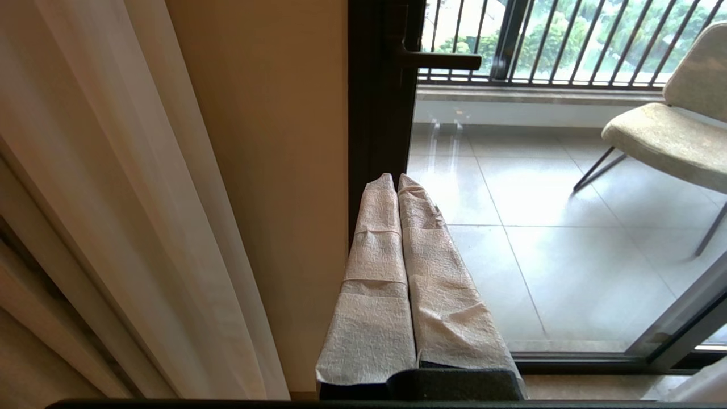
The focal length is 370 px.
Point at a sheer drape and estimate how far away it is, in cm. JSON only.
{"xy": [115, 182], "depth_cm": 41.9}
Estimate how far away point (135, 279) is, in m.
0.508
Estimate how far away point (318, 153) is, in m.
0.558
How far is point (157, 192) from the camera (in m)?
0.435
